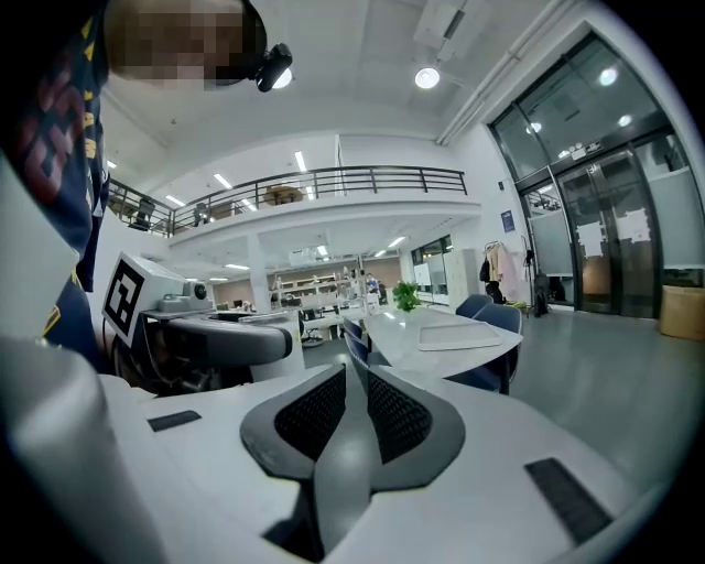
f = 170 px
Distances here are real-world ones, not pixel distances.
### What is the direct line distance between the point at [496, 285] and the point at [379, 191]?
It's about 3.43 metres.

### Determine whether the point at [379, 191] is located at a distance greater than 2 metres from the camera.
yes

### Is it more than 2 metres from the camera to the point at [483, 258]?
yes

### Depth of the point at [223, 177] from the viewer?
That's 4.46 metres.

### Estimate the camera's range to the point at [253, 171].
The camera is 4.70 metres from the point at [253, 171].

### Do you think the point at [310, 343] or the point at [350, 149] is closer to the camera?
The point at [310, 343].

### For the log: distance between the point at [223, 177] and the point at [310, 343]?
About 6.45 metres, straight-line.

